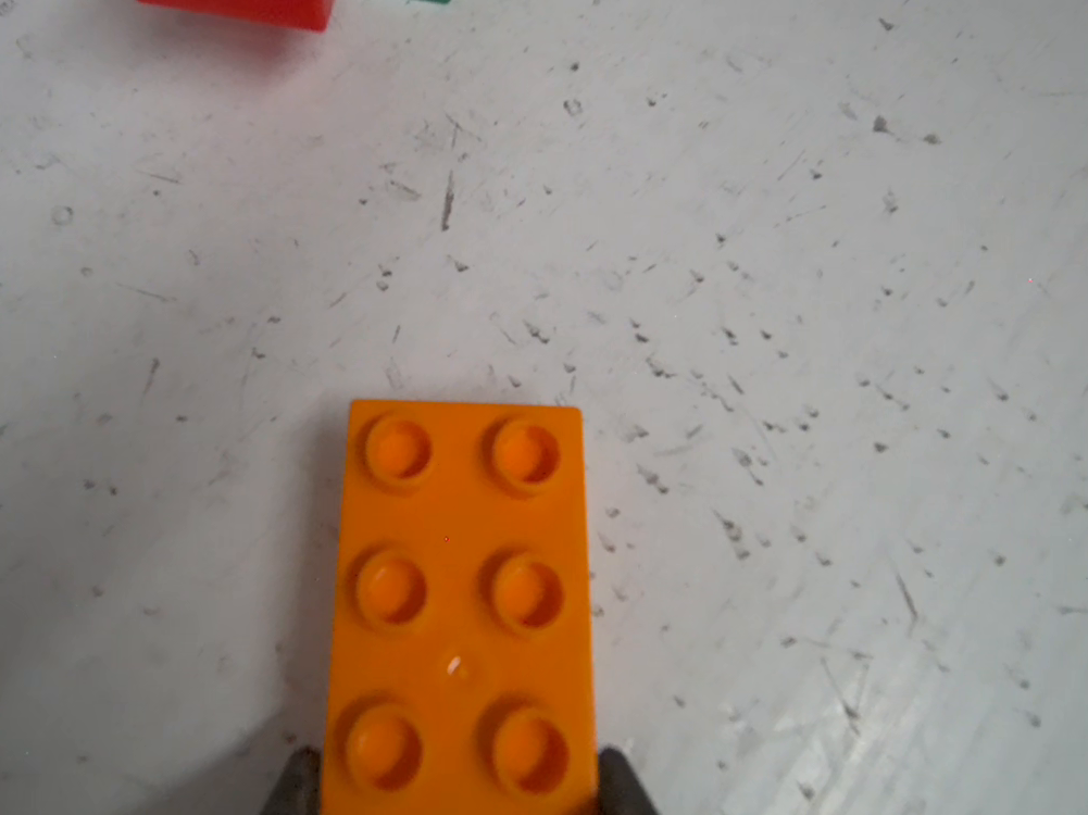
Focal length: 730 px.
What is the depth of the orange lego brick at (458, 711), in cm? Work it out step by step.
True size ≈ 3.1 cm
Edges: (328, 711), (594, 713)
Apparent size = √((594 - 328)² + (713 - 711)²) = 266 px
Depth = focal length × true size / apparent size = 730 × 3.1 / 266 = 8.5 cm
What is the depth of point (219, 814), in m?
0.098
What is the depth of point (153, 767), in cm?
9.9
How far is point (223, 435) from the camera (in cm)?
11.6
